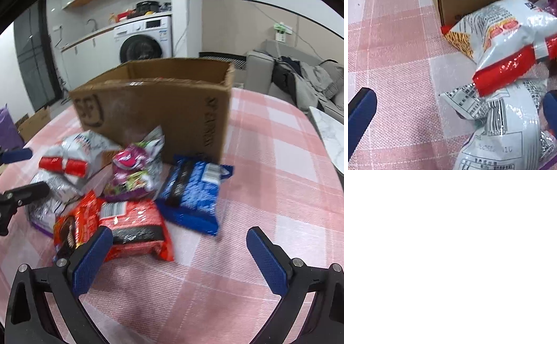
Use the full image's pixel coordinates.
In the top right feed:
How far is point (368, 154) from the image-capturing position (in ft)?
0.541

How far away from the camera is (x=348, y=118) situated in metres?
0.084

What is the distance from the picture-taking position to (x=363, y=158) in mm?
164

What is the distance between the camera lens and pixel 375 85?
192 mm

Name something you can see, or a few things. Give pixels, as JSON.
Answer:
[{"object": "round table", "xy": [352, 30]}]
